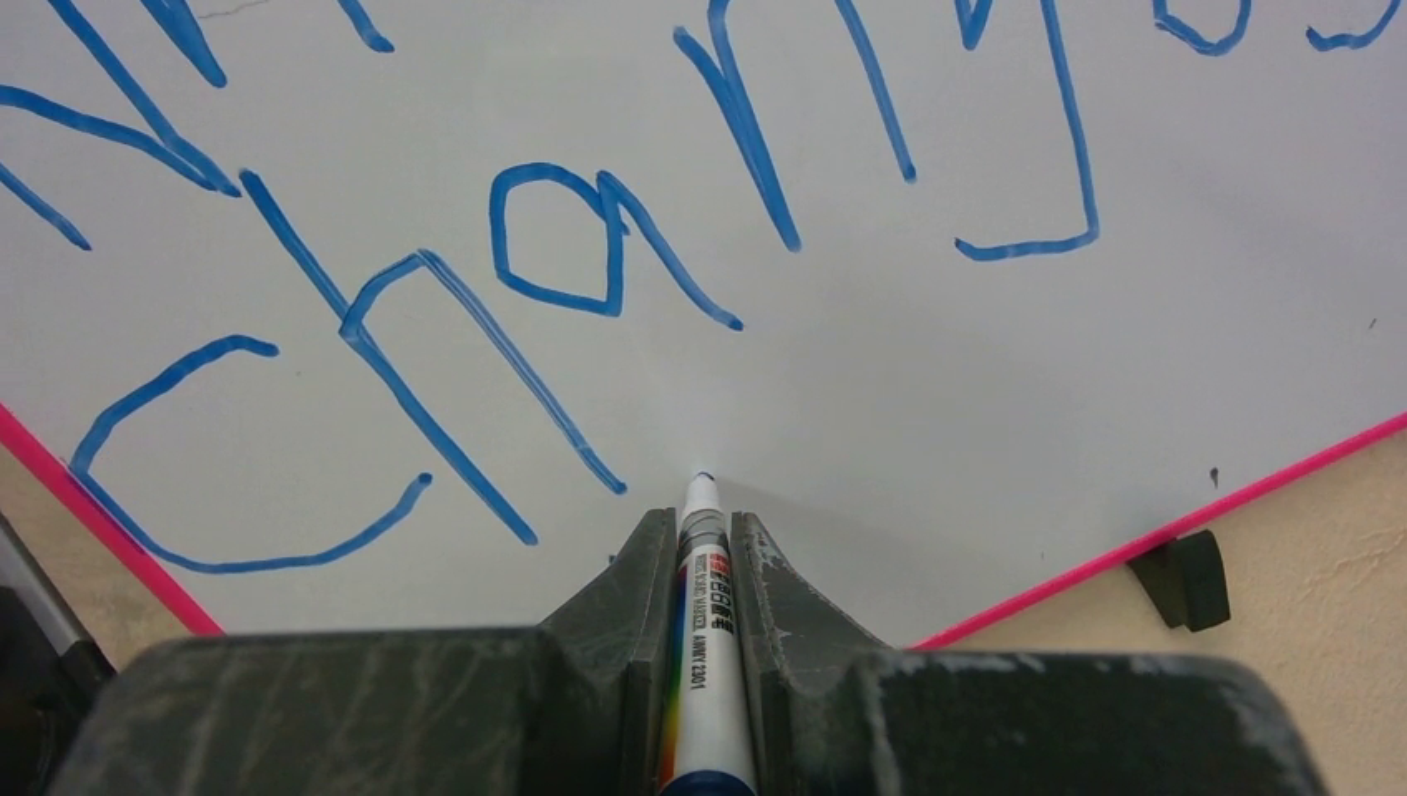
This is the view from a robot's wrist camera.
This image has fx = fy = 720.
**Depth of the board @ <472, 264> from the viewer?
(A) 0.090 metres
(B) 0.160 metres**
(B) 0.160 metres

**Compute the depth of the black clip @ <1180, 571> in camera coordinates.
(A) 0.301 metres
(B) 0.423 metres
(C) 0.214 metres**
(C) 0.214 metres

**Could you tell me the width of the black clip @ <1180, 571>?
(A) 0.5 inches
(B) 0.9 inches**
(B) 0.9 inches

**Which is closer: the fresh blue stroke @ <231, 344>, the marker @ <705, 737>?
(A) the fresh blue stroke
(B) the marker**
(B) the marker

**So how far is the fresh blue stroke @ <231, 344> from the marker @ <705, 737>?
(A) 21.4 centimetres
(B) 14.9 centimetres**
(B) 14.9 centimetres

